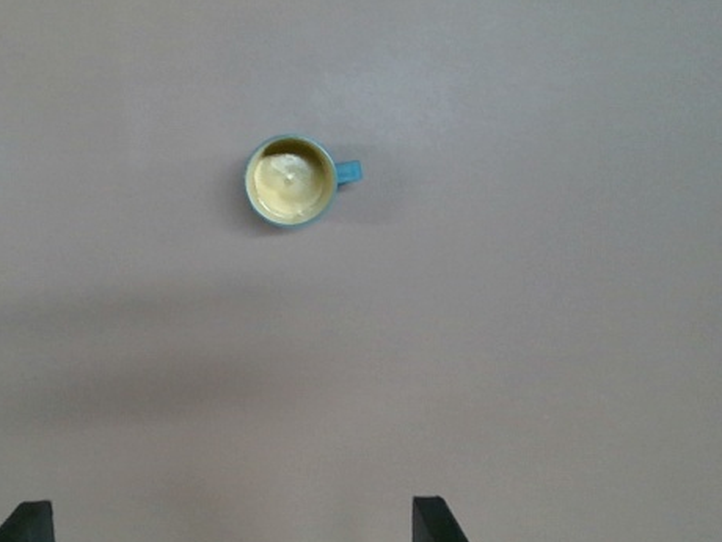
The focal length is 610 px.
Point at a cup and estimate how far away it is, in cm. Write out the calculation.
Location: (292, 176)
Opposite edges: (256, 212), (324, 149)
Size in pixels = √((324 - 256)² + (212 - 149)²) = 93 px
Physical size ≈ 8.8 cm
Distance from the camera = focal length × physical size / size in pixels = 610 × 8.8 / 93 = 57.7 cm
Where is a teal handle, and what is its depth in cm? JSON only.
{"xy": [349, 172], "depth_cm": 59.9}
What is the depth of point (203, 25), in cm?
60.2
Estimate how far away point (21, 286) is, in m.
0.65
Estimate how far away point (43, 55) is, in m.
0.61
